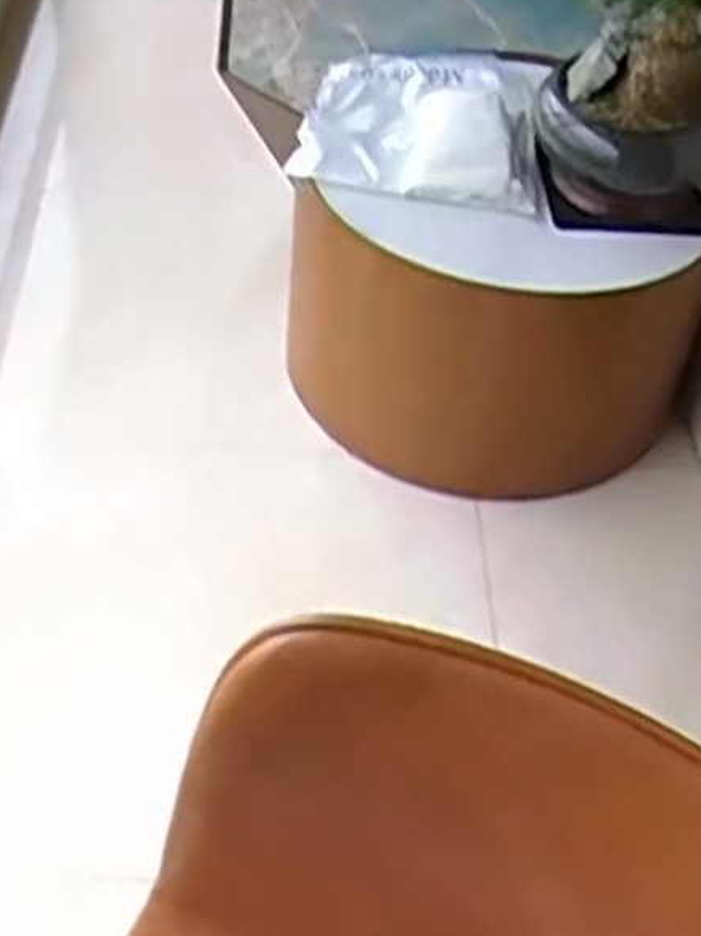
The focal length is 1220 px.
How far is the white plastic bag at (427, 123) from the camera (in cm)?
190.6
